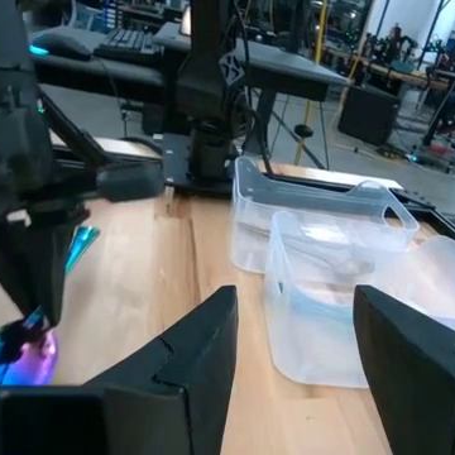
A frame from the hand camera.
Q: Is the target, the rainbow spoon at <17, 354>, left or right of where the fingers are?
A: left
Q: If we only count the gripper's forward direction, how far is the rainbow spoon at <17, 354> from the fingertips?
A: 10.1 cm
